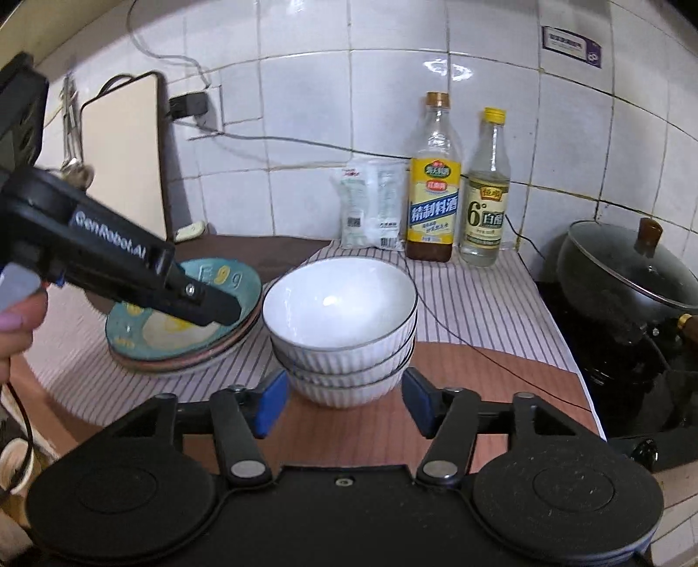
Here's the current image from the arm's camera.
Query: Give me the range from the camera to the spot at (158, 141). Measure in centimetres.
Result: 48.9 cm.
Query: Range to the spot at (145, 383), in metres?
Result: About 0.300 m.
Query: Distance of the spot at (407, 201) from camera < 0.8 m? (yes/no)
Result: yes
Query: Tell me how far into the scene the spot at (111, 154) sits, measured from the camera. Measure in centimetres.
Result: Approximately 51.0 cm.
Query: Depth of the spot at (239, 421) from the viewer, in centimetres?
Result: The camera is 7.6 cm from the spot at (239, 421).
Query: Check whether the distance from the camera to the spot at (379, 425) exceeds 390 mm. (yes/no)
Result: no
